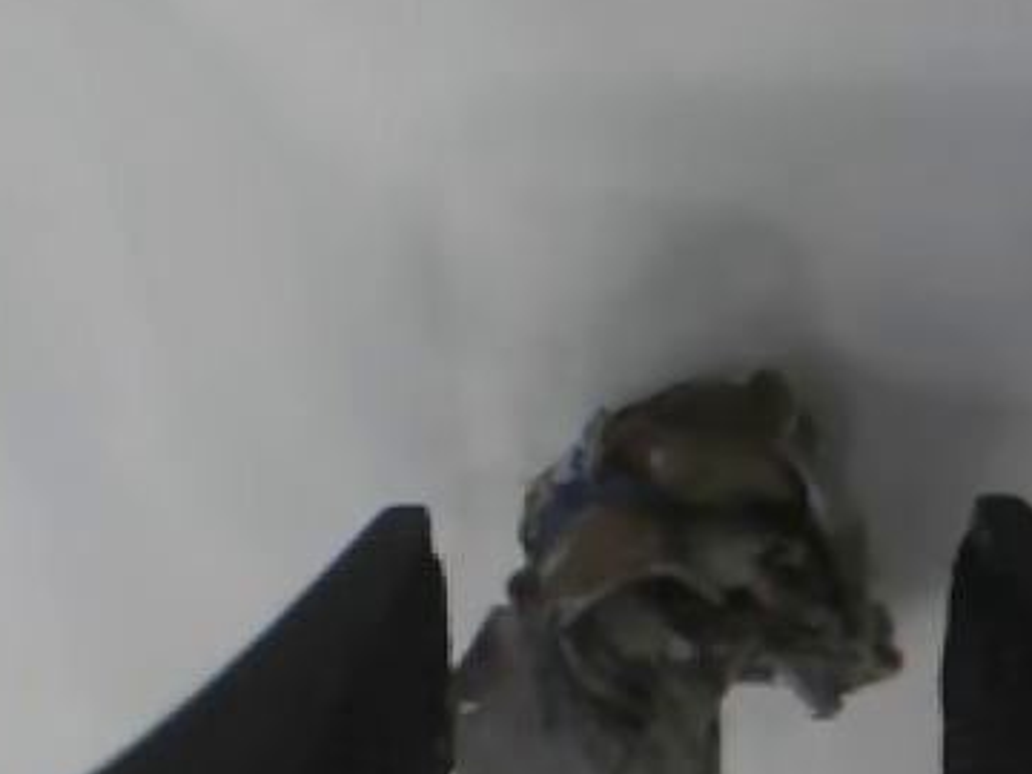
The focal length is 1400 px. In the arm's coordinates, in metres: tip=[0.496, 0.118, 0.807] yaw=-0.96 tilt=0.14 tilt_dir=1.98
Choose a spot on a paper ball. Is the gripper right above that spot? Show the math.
Paper ball: pixel (672, 649)
Where the gripper would land: (689, 541)
Error right in the picture ≈ 0.000 m
Error up in the picture ≈ -0.002 m
Picture right, in the arm's axes = (cos(yaw), sin(yaw)) = (cos(-0.96), sin(-0.96)) = (0.574, -0.819)
Picture up, in the arm's axes = (-sin(yaw), cos(yaw)) = (0.819, 0.574)
Move = error right * picture right + error up * picture up = 0.000 * (0.574, -0.819) + (-0.002) * (0.819, 0.574) = (-0.002, -0.001) m
New position = tip + move = (0.496, 0.118) + (-0.002, -0.001) = (0.494, 0.117) m
Length of the move = sqrt((-0.002)^2 + (-0.001)^2) = 0.002 m
Lined up (within 0.02 m)? 0.002 < 0.02, so yes
